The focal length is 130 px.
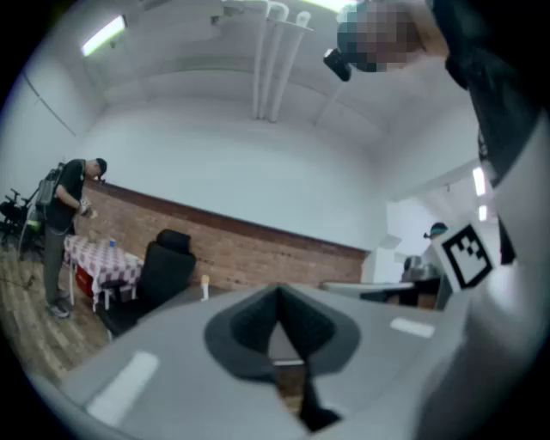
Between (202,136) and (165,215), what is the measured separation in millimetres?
928

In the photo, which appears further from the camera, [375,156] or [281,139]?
[375,156]

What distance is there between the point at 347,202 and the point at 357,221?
256 millimetres

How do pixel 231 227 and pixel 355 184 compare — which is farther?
pixel 355 184

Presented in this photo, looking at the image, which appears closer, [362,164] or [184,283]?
[184,283]

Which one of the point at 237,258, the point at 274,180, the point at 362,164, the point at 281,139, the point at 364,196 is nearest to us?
the point at 237,258

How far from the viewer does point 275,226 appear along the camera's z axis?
114.2 centimetres

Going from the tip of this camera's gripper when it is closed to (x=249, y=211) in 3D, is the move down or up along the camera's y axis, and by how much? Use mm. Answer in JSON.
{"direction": "up", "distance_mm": 123}

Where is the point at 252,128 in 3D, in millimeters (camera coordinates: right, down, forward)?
(-261, -1070, 1322)

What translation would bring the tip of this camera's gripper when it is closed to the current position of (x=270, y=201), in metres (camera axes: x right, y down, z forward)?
(-0.048, -0.221, 1.071)

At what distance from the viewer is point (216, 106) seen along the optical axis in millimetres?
1300

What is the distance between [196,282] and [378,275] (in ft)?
6.431

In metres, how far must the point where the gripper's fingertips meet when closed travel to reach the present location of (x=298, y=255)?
1.217

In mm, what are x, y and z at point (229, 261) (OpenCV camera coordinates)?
(-407, 383, 1115)

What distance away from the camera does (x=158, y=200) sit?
41.94 inches

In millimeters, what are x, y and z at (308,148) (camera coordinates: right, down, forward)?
(417, -871, 1432)

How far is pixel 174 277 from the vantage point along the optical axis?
84.4cm

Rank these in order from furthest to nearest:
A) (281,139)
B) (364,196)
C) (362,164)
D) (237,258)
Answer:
(362,164) > (364,196) > (281,139) > (237,258)

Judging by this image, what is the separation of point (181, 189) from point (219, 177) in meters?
0.370

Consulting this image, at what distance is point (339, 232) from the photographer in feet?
4.194

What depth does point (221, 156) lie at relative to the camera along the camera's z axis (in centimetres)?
116.9

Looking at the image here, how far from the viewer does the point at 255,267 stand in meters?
1.153

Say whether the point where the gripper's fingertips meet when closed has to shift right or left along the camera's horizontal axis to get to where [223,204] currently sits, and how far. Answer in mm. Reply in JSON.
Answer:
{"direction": "left", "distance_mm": 450}

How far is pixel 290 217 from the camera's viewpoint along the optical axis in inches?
46.82

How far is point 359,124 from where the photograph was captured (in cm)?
139.9

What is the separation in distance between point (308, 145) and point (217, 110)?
49.44 inches

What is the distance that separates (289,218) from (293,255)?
1.238ft
